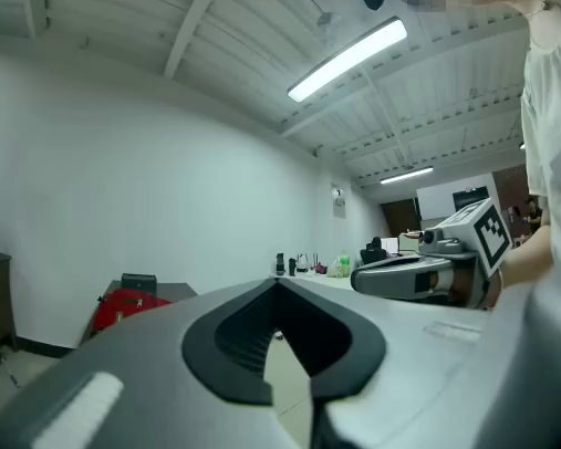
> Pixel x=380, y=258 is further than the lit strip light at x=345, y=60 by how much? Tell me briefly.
Roughly 1.84 m farther from the camera.
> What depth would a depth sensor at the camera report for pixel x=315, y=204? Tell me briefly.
Close to 2.71 m.
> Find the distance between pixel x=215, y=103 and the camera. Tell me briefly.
The camera is 1.51 m from pixel x=215, y=103.
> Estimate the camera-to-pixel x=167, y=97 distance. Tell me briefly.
Close to 1.14 m.
